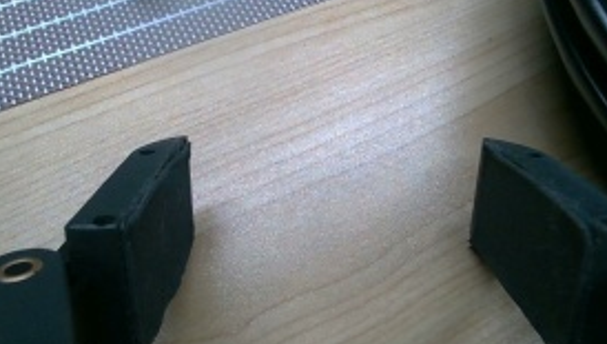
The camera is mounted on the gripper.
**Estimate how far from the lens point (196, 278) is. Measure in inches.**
4.0 in from the camera.

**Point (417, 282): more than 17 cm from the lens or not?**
no

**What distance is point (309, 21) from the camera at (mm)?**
The depth is 136 mm.

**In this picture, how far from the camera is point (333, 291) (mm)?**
102 mm, roughly.

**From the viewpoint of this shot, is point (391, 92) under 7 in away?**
yes

